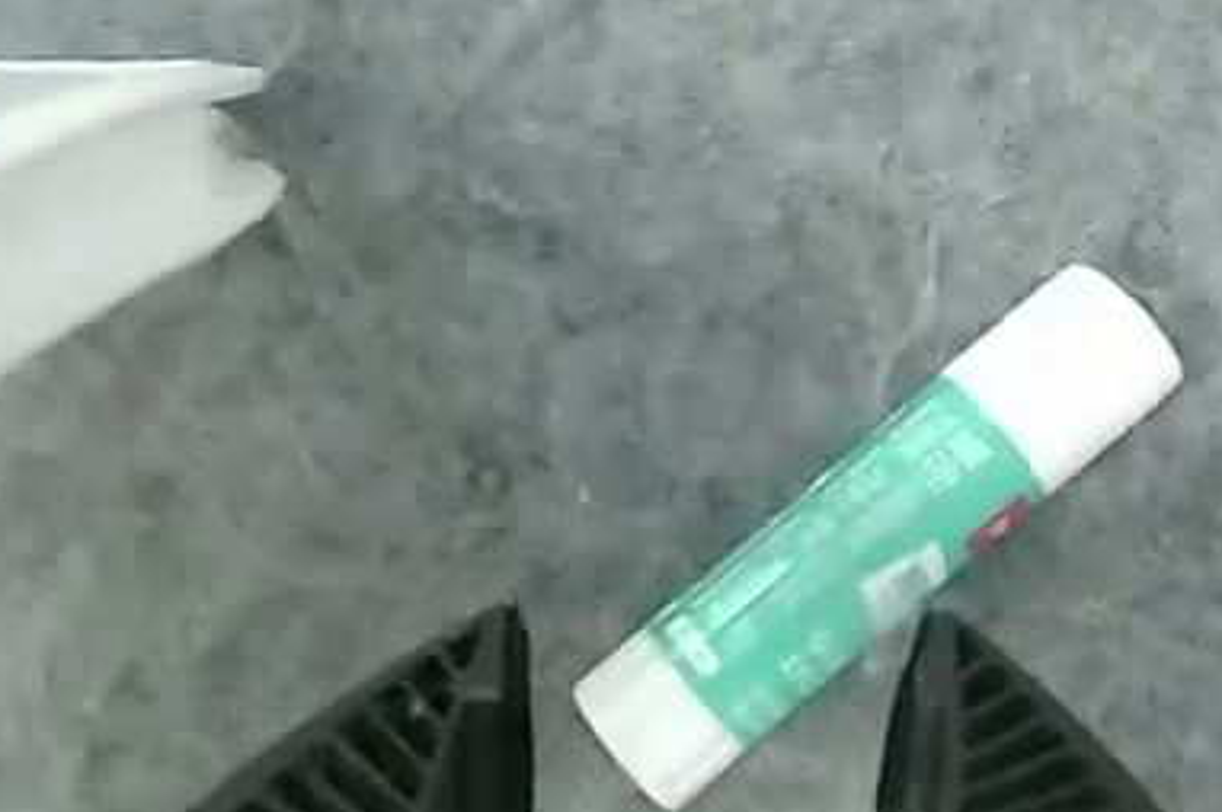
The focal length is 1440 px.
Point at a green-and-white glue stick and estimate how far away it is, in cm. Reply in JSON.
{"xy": [1073, 369], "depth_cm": 16.9}
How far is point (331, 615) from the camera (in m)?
0.197
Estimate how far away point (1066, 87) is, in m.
0.198
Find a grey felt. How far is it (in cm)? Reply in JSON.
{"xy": [730, 11], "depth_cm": 21.2}
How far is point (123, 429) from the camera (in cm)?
21.2
